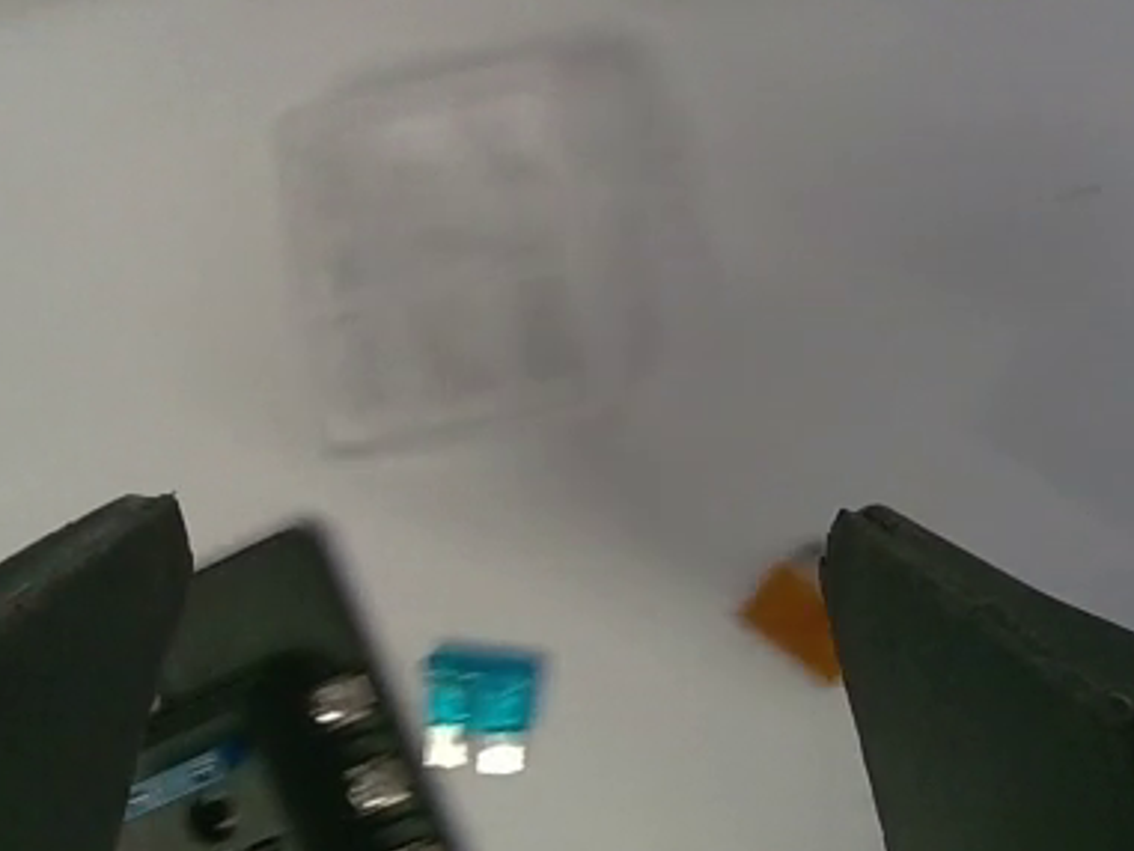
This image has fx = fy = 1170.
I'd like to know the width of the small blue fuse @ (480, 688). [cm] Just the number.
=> 1.8
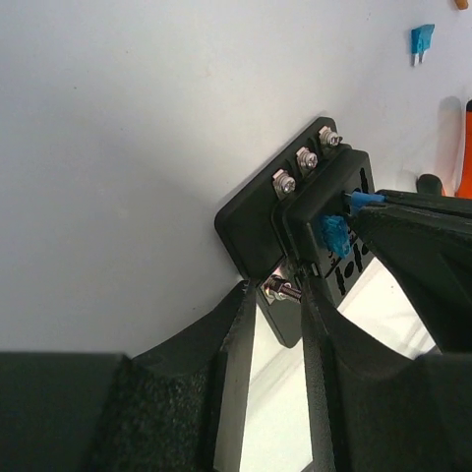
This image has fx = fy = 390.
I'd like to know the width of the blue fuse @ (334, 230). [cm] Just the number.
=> 1.0
